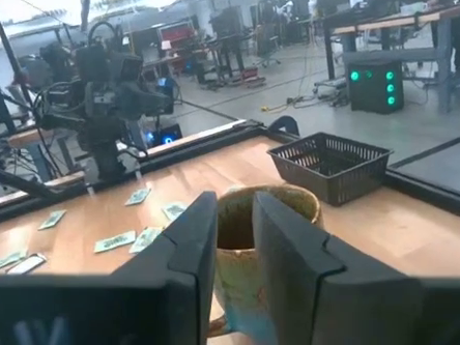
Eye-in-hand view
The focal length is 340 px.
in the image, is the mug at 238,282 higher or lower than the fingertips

Lower.

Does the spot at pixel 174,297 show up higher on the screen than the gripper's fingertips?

No.

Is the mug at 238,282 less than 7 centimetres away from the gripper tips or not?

No.

